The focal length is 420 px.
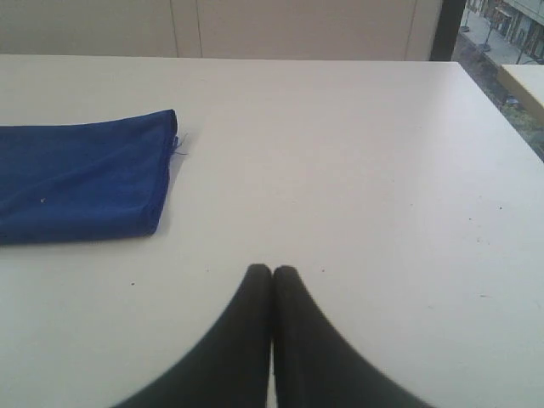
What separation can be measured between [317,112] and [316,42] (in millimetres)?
379

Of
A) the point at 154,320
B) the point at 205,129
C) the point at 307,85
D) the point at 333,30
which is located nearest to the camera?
the point at 154,320

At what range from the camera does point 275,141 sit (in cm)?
48.9

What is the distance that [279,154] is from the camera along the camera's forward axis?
0.467 metres

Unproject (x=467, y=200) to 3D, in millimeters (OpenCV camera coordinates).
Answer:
(185, 14, 396)

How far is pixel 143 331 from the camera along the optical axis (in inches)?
11.27

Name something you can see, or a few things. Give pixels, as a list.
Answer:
- thin loose thread [179, 144]

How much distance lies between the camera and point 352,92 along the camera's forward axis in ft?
1.963

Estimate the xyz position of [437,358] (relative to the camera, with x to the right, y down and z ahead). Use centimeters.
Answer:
(10.5, 10.9, 26.7)

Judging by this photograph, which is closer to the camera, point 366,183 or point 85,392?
point 85,392

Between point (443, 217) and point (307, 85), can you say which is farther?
point (307, 85)

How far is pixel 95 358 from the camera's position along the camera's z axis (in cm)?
27.1

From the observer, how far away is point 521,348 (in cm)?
27.0

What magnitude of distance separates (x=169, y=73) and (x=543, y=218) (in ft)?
1.760

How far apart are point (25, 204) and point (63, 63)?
1.340ft

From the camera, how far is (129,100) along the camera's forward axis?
1.907 feet

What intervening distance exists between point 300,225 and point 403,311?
11.4cm

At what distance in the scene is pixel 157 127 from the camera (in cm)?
46.2
